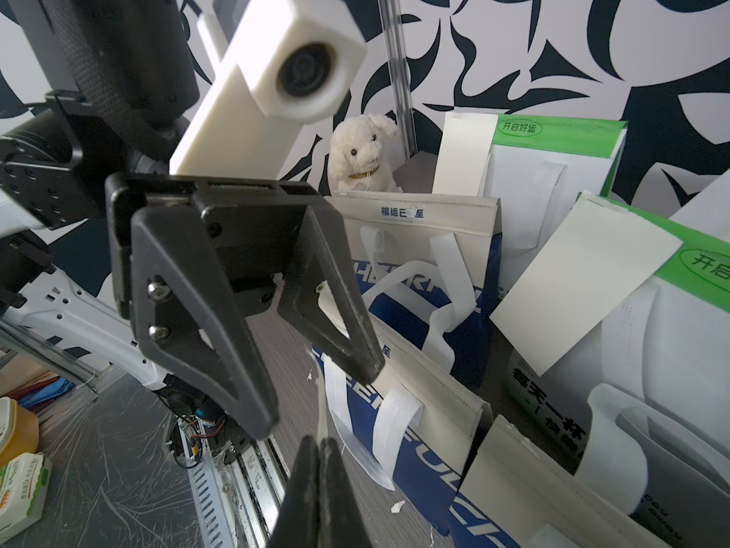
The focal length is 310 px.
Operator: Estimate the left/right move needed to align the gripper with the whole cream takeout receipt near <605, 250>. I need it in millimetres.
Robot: 209 mm to the right
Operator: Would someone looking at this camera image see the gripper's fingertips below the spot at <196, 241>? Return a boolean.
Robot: True
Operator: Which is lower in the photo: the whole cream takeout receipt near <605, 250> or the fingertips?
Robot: The fingertips
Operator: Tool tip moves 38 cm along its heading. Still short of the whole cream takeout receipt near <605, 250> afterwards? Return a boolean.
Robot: False
